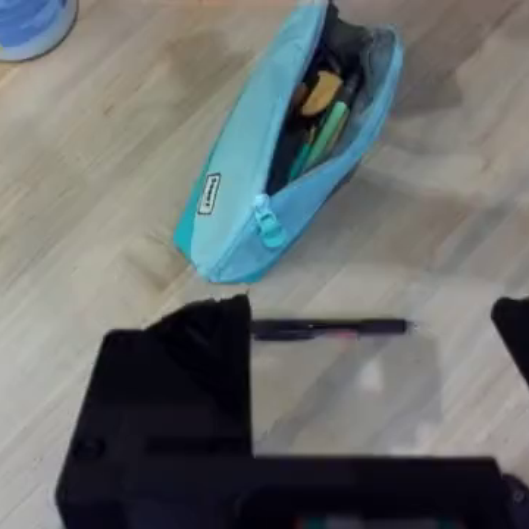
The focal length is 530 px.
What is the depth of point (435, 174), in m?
0.45
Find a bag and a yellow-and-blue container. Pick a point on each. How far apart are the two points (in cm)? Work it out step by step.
Bag: at (250, 210), depth ≈ 34.8 cm
Yellow-and-blue container: at (12, 30), depth ≈ 42.4 cm
Difference in the image plane ≈ 24.2 cm
Depth difference = 42.4 - 34.8 = 7.6 cm
Straight-line distance = √(difference in the image plane² + depth difference²) = √(24.2² + 7.6²) = 25.4 cm
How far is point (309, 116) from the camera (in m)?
0.43
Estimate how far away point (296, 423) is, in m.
0.42
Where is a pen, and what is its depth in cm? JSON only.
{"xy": [271, 329], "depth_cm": 42.1}
